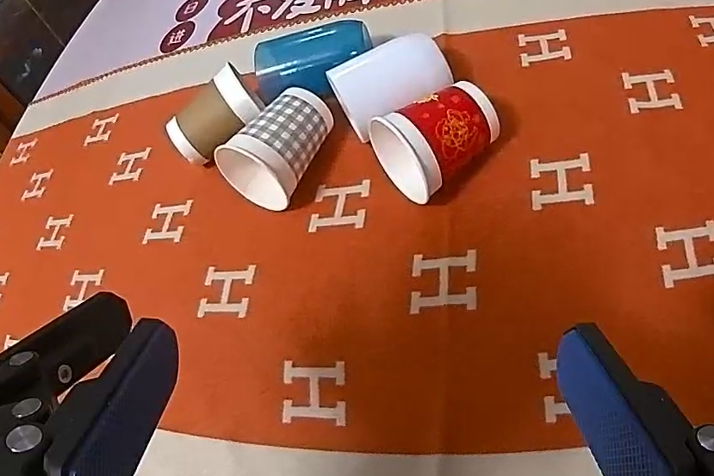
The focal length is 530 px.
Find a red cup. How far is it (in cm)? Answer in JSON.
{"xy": [434, 139], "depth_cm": 36.5}
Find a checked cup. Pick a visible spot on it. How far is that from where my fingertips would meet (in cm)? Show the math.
Where the fingertips would meet: pixel (369, 337), depth ≈ 12.9 cm
Checked cup: pixel (276, 145), depth ≈ 41.0 cm
Ahead = object depth − fingertip depth = 41.0 − 12.9 = 28.1 cm
Right of the fingertips ≈ -7.1 cm
Down from the fingertips ≈ -7.3 cm
Straight-line distance = √(ahead² + right² + down²) = √(28.1² + (-7.1)² + (-7.3)²) = 29.9 cm
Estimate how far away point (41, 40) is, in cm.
116.5
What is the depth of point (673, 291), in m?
0.305
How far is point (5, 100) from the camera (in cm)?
125.6
